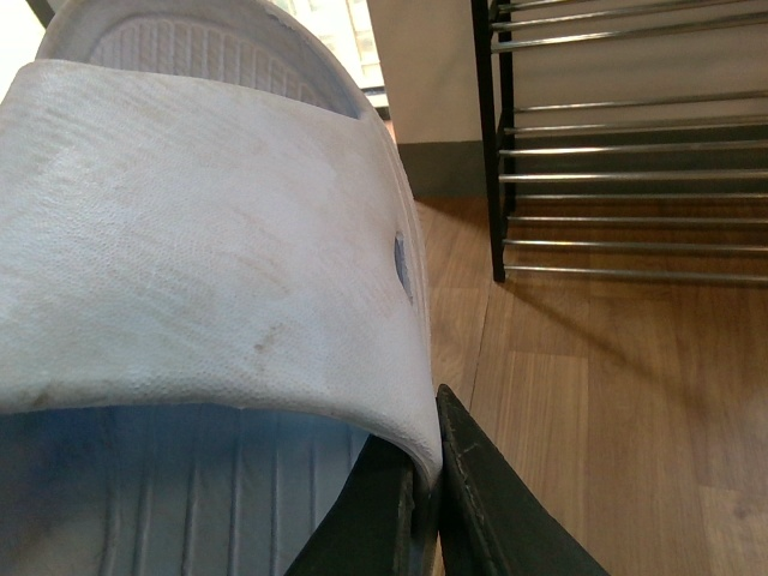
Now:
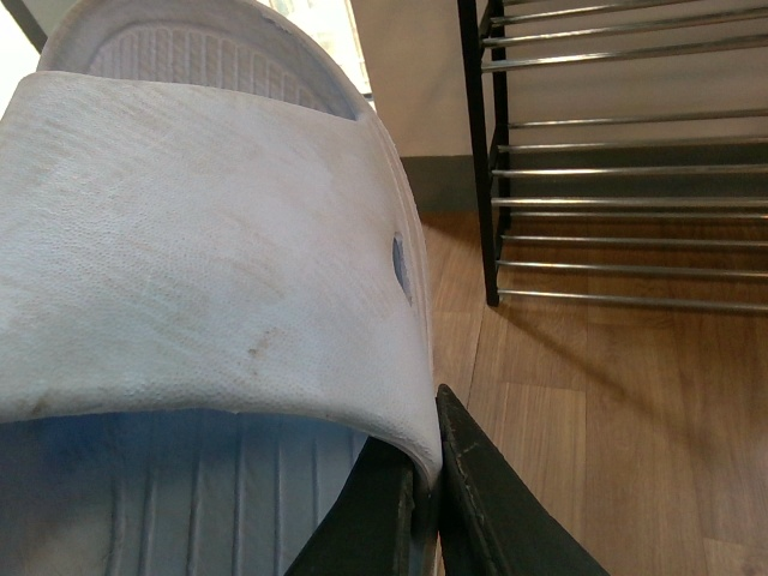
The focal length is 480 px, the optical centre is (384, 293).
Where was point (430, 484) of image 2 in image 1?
on the gripper
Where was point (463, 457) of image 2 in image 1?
on the gripper
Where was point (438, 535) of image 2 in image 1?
on the gripper
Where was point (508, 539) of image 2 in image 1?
on the gripper
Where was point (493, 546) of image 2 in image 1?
on the gripper
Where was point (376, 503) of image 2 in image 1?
on the gripper
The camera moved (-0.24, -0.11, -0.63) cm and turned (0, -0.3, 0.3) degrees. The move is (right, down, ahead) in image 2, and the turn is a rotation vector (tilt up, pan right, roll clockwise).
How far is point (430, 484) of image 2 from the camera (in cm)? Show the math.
Match in image 1: it moves with the camera, so can't triangulate
Depth by eye ≈ 7.5 cm
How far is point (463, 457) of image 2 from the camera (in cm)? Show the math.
Match in image 1: it moves with the camera, so can't triangulate
Depth by eye ≈ 7.2 cm
